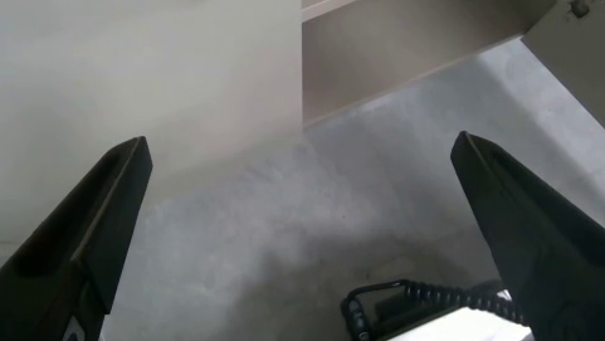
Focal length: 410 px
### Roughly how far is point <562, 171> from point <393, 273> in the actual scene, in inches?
13.8 in

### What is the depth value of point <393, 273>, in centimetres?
71.4 cm

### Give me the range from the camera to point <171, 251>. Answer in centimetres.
69.2 cm

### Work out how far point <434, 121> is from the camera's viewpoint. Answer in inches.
30.1 in

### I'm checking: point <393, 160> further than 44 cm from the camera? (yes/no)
yes

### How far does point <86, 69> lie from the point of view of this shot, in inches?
9.8 in

